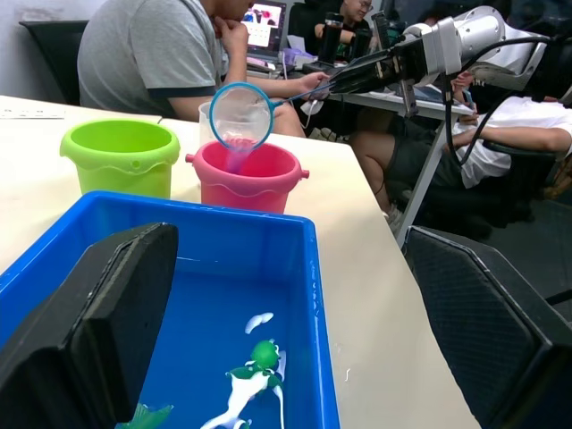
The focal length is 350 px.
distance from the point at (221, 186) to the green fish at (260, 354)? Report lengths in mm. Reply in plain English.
Between the point at (221, 186) and the green fish at (260, 354), the distance is 171 millimeters.
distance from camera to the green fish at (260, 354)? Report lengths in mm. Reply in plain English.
The green fish at (260, 354) has a depth from the camera of 260 millimeters.
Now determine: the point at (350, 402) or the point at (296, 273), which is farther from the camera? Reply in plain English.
For the point at (350, 402) versus the point at (296, 273), the deeper object is the point at (296, 273).
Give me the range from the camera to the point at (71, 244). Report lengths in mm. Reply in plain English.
Looking through the camera, the point at (71, 244) is about 270 millimeters away.
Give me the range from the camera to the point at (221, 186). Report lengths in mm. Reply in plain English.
The camera is separated from the point at (221, 186) by 360 millimeters.
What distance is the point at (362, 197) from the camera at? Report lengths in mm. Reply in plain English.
In camera coordinates, the point at (362, 197) has a depth of 572 millimeters.
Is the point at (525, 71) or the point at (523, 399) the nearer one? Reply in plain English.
Of the point at (525, 71) and the point at (523, 399), the lower depth value goes to the point at (523, 399).
